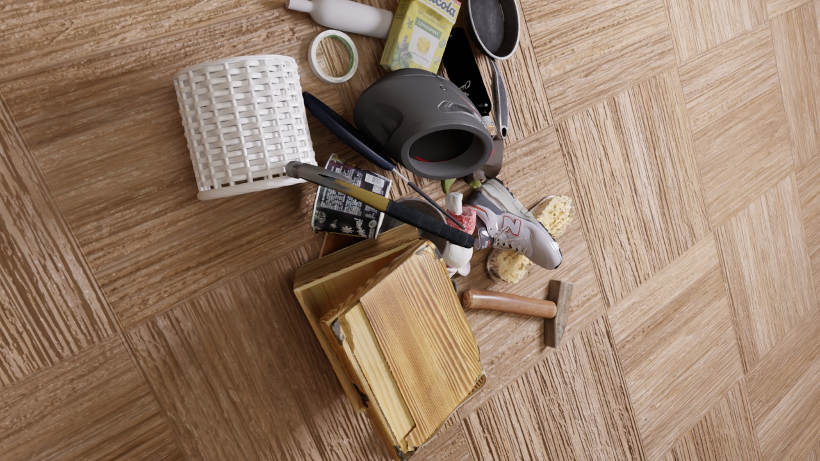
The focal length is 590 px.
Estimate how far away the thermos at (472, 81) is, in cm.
115.7
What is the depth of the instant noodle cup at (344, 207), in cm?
98.4
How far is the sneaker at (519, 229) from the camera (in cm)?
121.3
